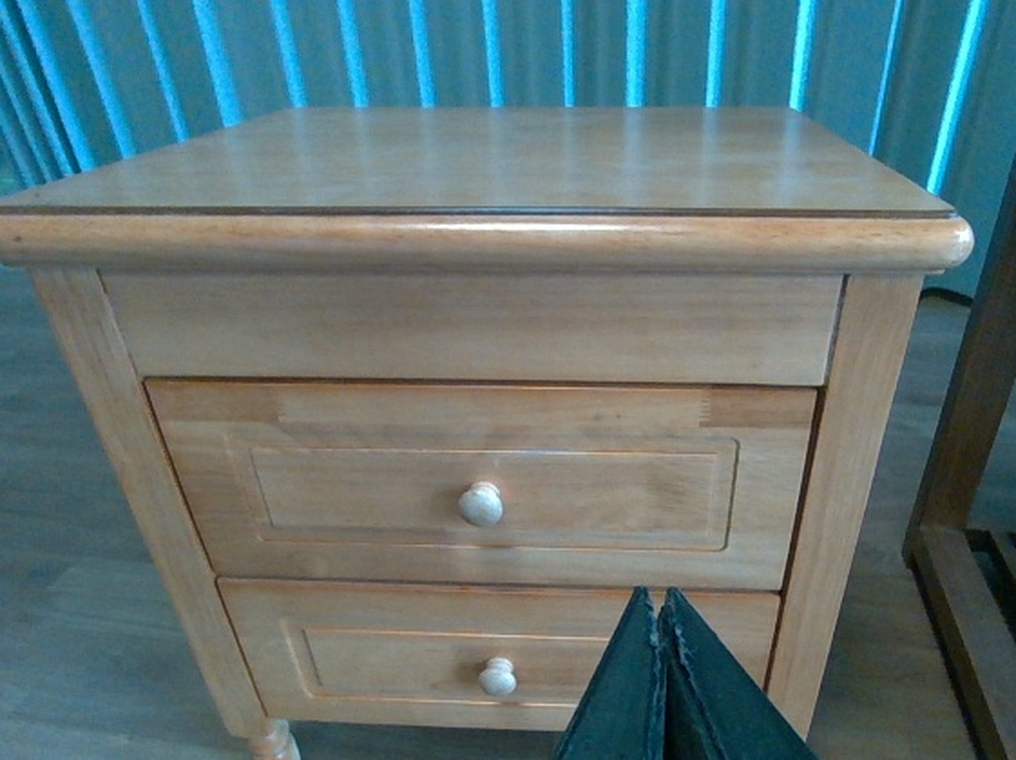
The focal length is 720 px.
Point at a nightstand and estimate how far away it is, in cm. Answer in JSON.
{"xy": [491, 362], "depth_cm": 37.4}
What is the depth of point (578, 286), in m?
0.35
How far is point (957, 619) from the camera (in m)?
0.71
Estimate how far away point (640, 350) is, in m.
0.37
